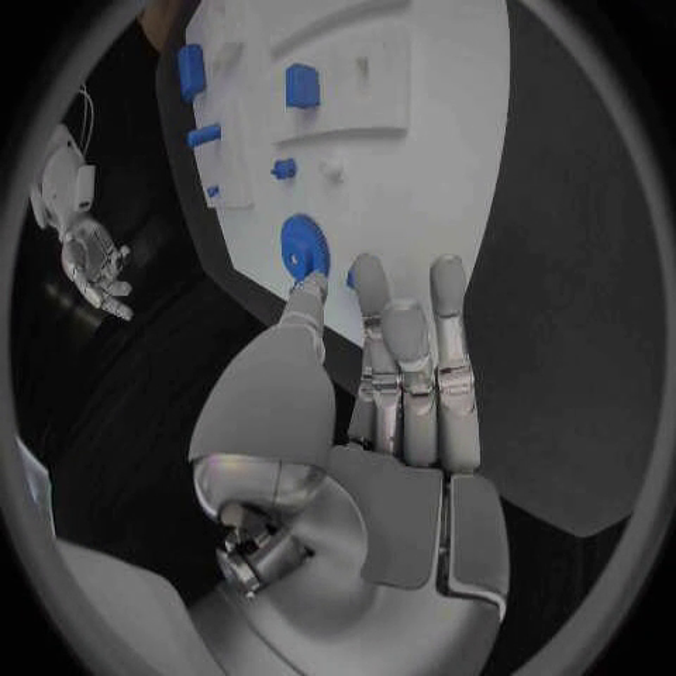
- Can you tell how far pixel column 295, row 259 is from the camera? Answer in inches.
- ~7 inches
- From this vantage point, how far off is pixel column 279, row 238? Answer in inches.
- ~8 inches
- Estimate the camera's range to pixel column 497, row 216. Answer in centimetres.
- ~8 centimetres
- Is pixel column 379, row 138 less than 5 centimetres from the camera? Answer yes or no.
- No
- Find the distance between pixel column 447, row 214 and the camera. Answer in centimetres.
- ~9 centimetres
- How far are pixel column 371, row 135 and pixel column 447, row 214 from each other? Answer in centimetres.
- ~6 centimetres
